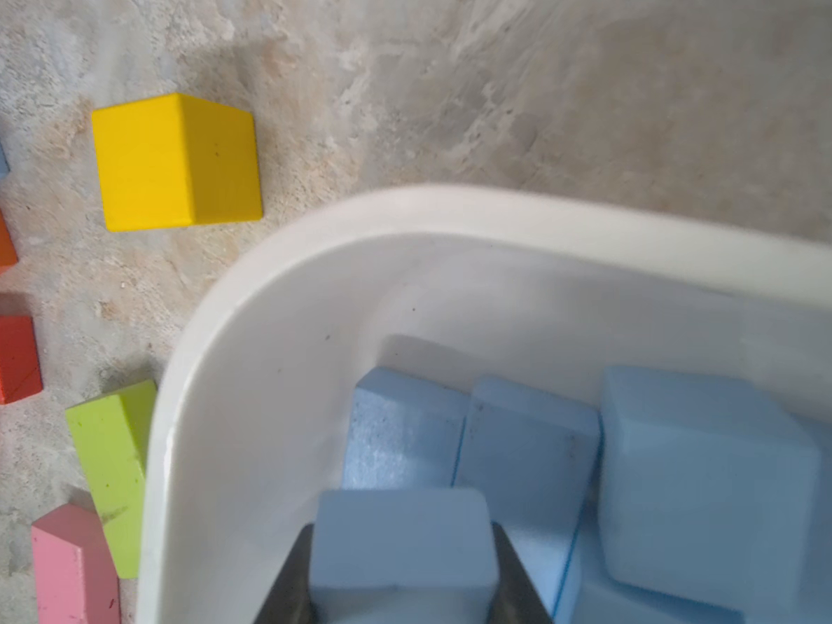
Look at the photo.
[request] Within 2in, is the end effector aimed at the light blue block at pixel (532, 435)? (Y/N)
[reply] Y.
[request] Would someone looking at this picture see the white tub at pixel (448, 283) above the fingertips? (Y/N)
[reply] Y.
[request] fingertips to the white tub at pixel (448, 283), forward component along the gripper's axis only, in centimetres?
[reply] About 4.5cm.
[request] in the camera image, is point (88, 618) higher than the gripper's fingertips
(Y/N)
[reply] N.
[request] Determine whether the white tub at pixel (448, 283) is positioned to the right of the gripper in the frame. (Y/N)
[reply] Y.
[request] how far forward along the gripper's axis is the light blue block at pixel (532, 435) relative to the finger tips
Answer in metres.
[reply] About 0.017m.
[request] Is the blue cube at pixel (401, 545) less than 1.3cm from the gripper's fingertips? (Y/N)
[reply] N.
